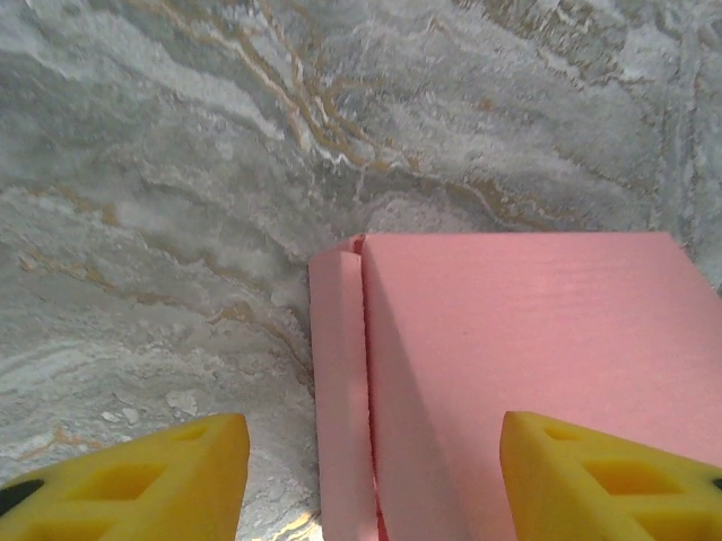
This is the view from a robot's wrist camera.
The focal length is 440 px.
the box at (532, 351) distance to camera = 12.6 cm
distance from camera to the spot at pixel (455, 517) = 9.6 cm
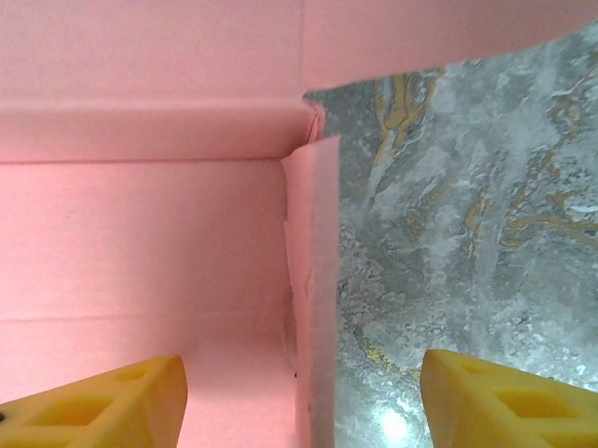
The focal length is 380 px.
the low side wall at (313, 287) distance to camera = 6.5 cm
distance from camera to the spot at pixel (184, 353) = 10.6 cm
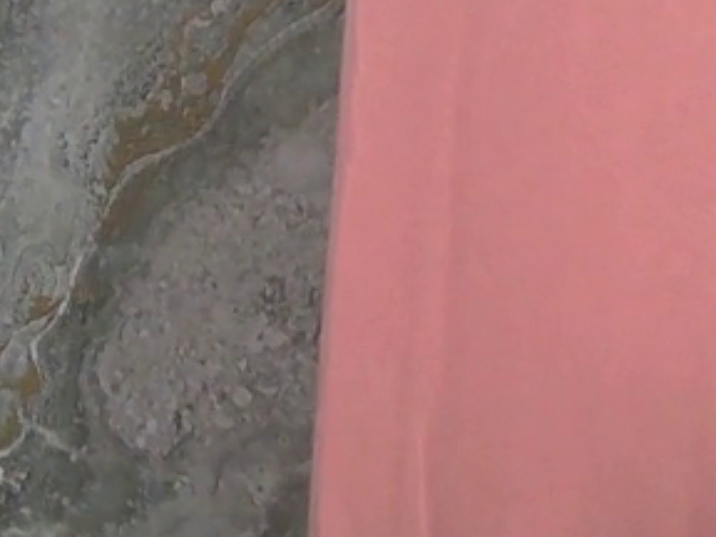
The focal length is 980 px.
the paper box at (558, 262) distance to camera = 8.4 cm
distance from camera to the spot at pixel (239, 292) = 20.1 cm
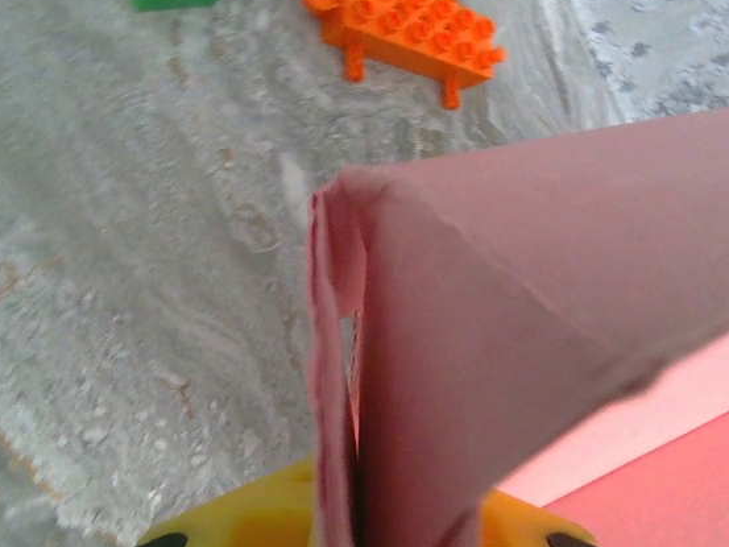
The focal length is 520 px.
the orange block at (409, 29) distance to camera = 23.7 cm
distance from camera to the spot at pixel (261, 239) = 20.9 cm
